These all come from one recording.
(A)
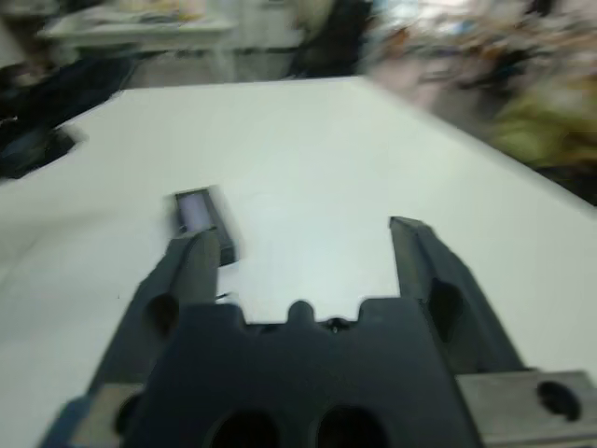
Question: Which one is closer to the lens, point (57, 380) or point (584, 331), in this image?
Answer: point (57, 380)

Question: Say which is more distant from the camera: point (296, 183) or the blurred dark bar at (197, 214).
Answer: point (296, 183)

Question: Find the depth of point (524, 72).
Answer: around 298.7 centimetres

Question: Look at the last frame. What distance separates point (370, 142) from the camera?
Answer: around 55.2 centimetres

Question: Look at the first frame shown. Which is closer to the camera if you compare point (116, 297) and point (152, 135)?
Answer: point (116, 297)

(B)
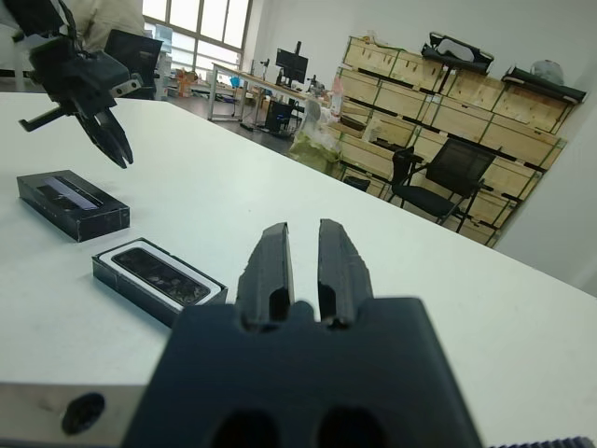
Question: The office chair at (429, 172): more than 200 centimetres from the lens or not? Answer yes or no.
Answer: yes

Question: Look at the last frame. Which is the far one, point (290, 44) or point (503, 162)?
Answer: point (290, 44)

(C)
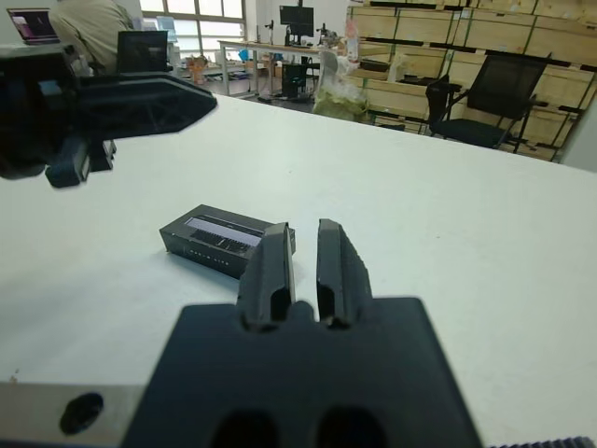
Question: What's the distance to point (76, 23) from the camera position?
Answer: around 170.3 centimetres

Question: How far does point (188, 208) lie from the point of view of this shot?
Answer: around 32.3 centimetres

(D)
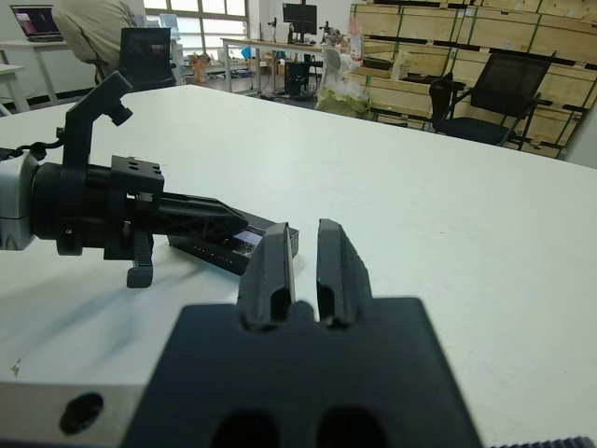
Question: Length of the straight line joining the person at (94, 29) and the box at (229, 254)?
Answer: around 244.1 centimetres

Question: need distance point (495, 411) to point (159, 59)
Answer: around 273.7 centimetres

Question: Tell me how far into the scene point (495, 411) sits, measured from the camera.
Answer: around 15.9 centimetres

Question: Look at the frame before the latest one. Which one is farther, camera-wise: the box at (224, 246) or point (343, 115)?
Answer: point (343, 115)

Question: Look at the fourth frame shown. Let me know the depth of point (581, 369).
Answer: around 18.4 centimetres

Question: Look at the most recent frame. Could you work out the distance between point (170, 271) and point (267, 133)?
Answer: around 43.1 centimetres

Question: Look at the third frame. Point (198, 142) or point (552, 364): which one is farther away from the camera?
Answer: point (198, 142)

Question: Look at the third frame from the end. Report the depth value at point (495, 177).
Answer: around 256.4 centimetres

